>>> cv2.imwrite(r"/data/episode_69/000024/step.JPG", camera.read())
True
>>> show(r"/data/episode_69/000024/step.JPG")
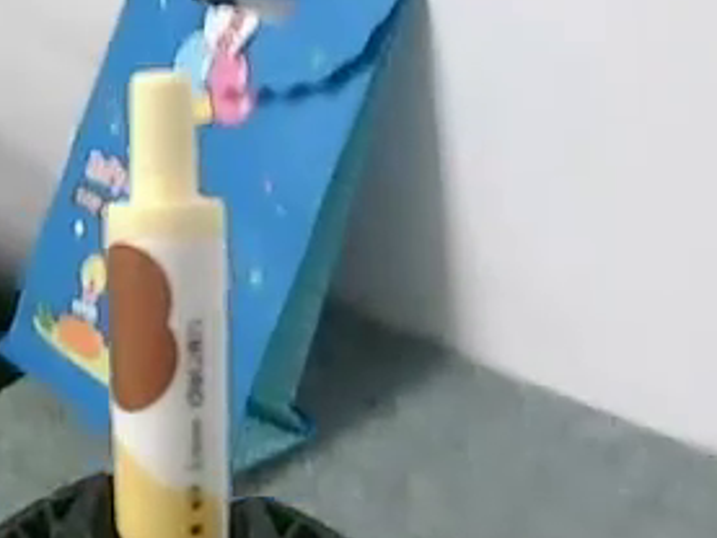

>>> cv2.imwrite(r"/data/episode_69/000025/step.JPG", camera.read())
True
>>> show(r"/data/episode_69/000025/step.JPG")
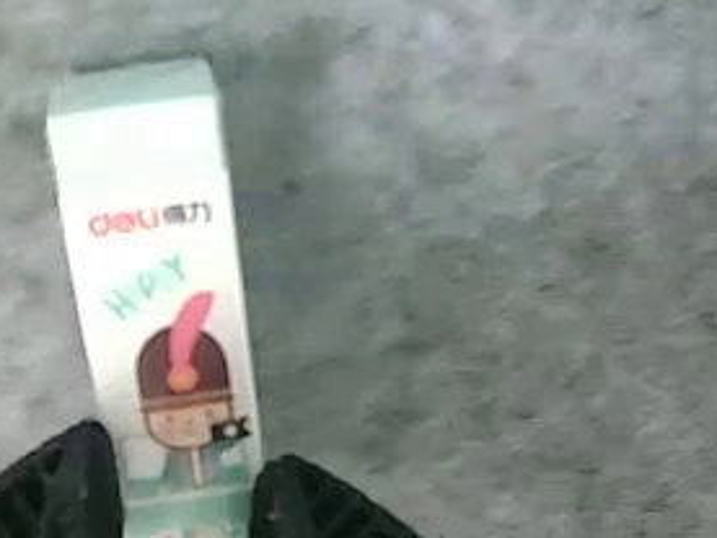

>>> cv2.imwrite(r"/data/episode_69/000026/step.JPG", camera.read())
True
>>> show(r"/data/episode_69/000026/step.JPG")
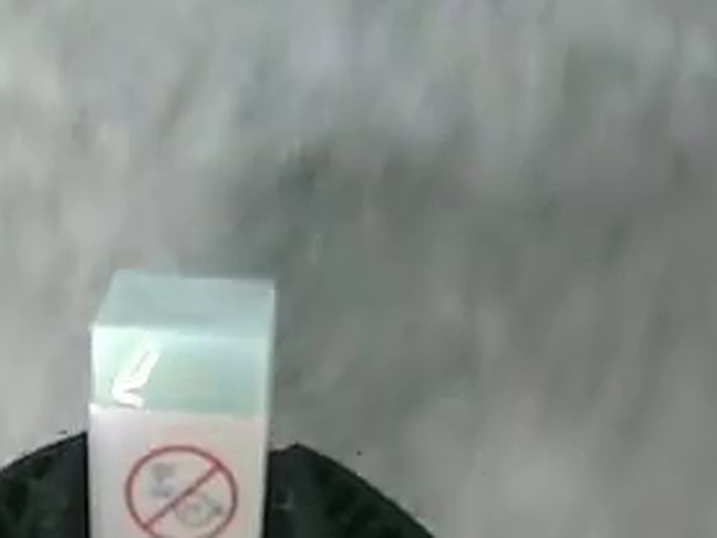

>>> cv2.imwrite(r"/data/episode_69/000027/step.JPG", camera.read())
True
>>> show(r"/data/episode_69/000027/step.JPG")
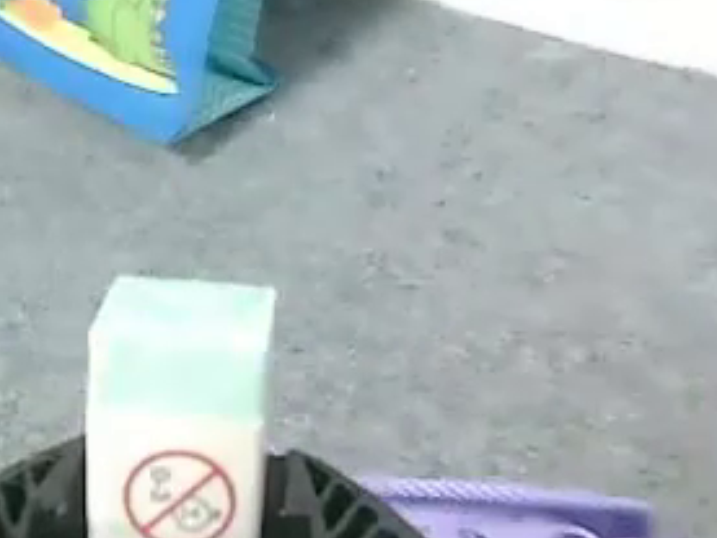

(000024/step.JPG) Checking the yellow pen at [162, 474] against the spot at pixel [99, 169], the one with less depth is the yellow pen at [162, 474].
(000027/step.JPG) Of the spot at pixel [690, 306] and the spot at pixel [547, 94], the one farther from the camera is the spot at pixel [547, 94].
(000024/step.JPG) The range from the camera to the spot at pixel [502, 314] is 60.4cm.
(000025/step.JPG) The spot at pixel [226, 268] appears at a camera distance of 11.0cm.
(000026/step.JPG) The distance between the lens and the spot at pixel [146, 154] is 13.5cm.
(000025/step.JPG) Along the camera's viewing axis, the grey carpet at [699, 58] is 12.6cm out.
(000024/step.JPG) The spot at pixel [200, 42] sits 60.6cm from the camera.
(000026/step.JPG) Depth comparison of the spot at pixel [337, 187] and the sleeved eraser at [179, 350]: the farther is the spot at pixel [337, 187].
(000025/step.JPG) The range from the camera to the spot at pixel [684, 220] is 13.2cm.
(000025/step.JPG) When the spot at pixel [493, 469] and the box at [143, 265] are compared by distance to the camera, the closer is the box at [143, 265].
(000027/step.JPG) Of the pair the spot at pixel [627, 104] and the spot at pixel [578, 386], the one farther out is the spot at pixel [627, 104].
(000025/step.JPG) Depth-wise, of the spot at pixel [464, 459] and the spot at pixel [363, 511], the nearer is the spot at pixel [363, 511].
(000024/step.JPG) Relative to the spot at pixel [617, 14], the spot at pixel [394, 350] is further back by 17.0cm.
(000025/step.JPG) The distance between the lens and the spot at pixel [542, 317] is 13.4cm.
